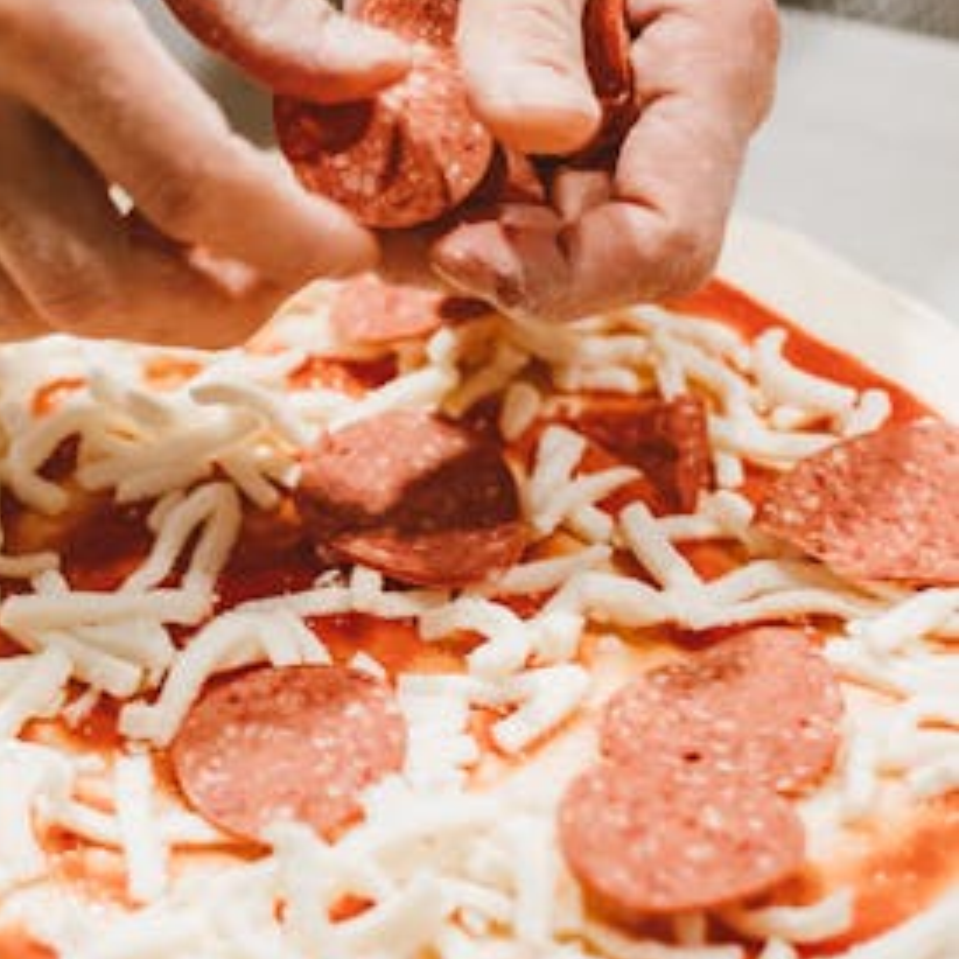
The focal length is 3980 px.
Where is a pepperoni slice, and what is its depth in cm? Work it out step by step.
Pixel: (677, 838)
Edge pixels: (558, 827), (806, 848)
Apparent span = √((806 - 558)² + (848 - 827)²) = 249 px
True span ≈ 5.2 cm
Depth = focal length × true span / apparent span = 3980 × 5.2 / 249 = 83.1 cm
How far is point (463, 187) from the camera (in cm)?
89.6
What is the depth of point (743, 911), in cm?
83.0
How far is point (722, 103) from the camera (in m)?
0.903
